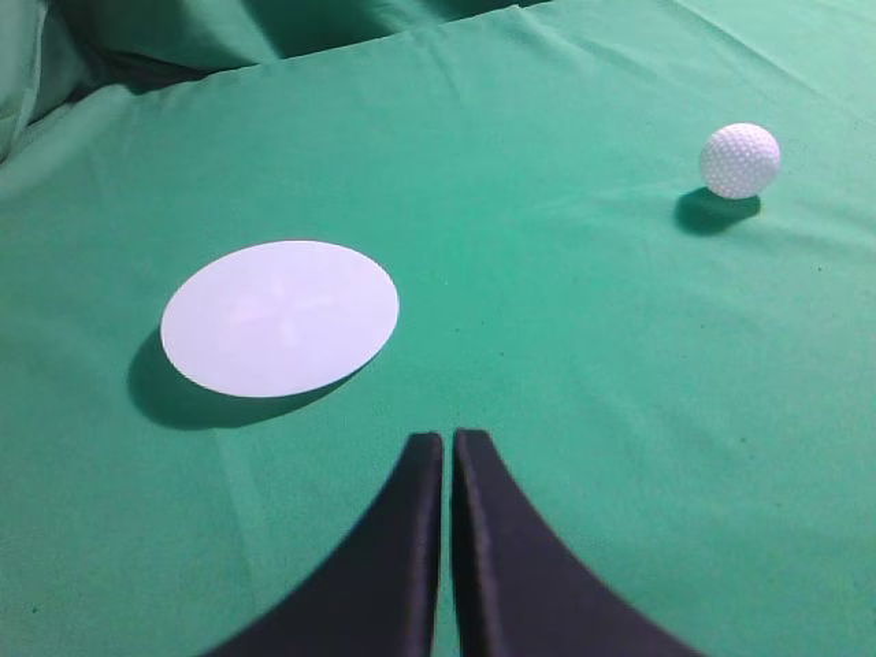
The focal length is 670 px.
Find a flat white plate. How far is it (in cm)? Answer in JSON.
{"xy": [281, 319], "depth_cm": 34.2}
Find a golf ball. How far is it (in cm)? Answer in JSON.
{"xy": [739, 160], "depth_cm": 34.9}
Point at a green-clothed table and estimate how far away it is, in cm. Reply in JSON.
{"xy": [548, 315], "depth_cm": 32.5}
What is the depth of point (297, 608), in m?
0.067
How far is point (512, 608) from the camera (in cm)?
6.8
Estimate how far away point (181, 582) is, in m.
0.246
